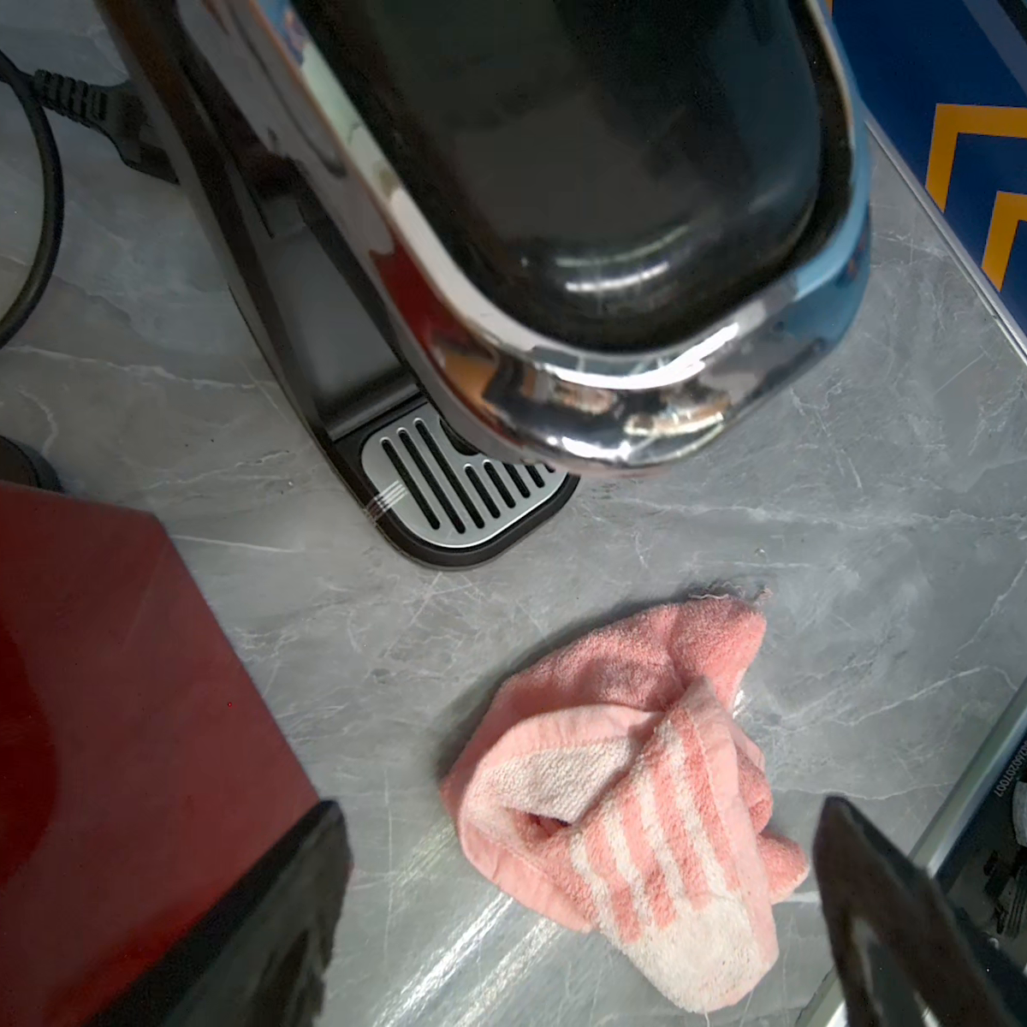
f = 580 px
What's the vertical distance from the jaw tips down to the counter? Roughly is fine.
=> 0.21 metres.
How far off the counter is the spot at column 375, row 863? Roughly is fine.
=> 0.00 metres.
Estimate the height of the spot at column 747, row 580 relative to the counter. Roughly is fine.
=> 0.00 metres.
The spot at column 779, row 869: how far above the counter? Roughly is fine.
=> 0.03 metres.
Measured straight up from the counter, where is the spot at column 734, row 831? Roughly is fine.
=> 0.04 metres.
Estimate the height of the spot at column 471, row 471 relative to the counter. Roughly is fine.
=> 0.02 metres.
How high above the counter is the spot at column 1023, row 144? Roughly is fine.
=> 0.03 metres.
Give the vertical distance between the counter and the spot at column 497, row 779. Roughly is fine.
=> 0.02 metres.
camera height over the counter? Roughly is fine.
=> 0.31 metres.
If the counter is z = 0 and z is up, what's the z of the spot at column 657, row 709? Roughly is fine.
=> 0.03 metres.
